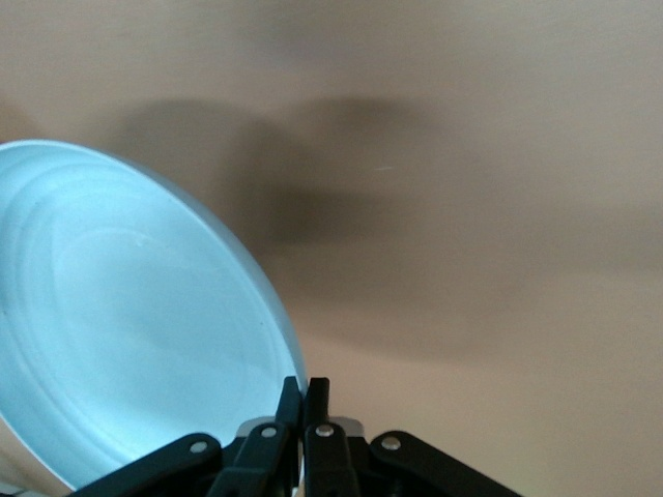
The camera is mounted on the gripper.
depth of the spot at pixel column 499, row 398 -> 332 millimeters
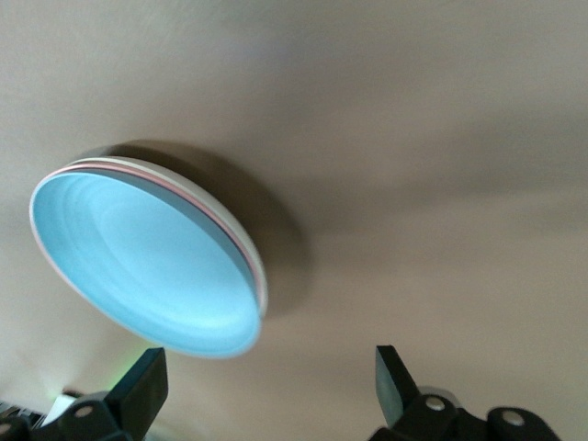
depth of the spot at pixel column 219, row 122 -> 227 millimeters
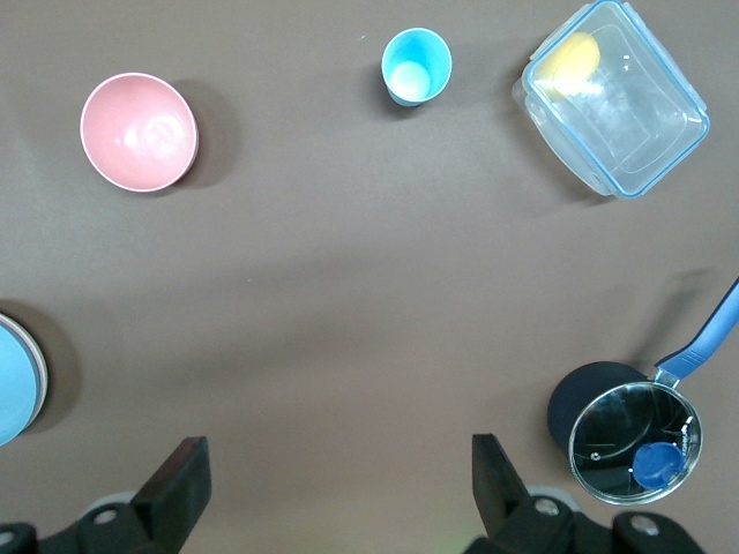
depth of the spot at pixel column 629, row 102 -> 535 millimeters
